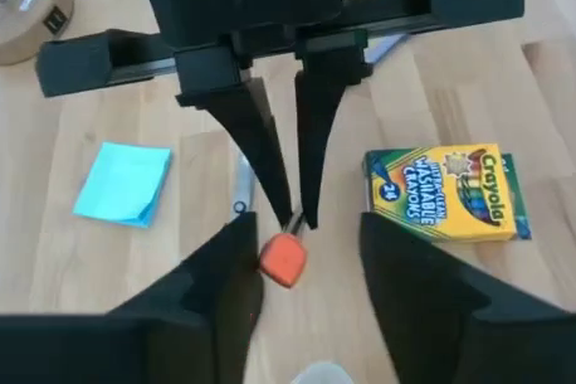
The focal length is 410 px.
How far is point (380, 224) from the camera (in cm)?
9.7
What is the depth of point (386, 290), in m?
0.087
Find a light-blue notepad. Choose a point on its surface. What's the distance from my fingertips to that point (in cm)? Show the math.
Where the fingertips would meet: pixel (311, 232), depth ≈ 11.0 cm
Light-blue notepad: pixel (117, 199), depth ≈ 37.5 cm
Forward = object depth - fingertip depth = 37.5 - 11.0 = 26.5 cm
Right of the fingertips ≈ -15.4 cm
Down from the fingertips ≈ 1.6 cm
Total distance = √(forward² + right² + down²) = √(26.5² + (-15.4)² + 1.6²) = 30.7 cm
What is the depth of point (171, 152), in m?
0.393
